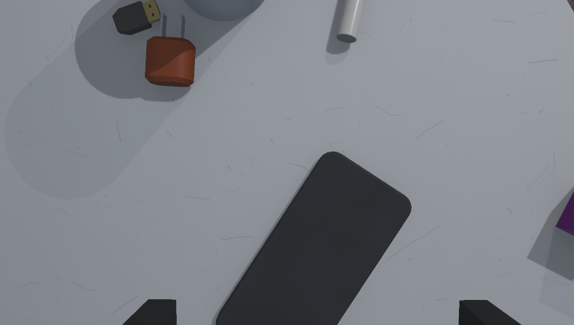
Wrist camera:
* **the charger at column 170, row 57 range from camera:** 205 millimeters
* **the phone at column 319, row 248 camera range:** 217 millimeters
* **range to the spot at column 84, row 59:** 225 millimeters
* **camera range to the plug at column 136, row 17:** 217 millimeters
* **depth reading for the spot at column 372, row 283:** 225 millimeters
